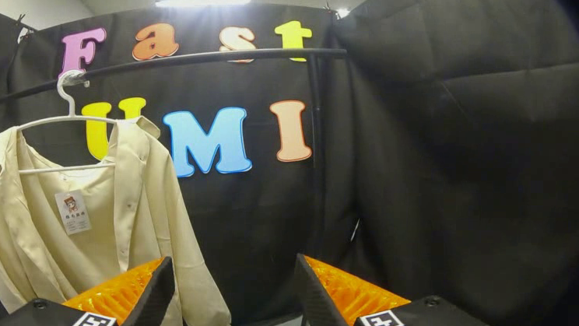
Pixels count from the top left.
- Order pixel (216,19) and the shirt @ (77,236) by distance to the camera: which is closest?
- The shirt @ (77,236) is nearer the lens.
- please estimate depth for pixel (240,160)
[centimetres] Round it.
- The camera is 101 cm from pixel (240,160).
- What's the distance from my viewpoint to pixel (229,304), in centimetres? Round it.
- About 108 cm from the camera.
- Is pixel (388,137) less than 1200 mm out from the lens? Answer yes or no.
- Yes.
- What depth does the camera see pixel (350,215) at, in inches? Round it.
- 45 in from the camera.
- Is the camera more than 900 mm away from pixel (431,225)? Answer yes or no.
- No.
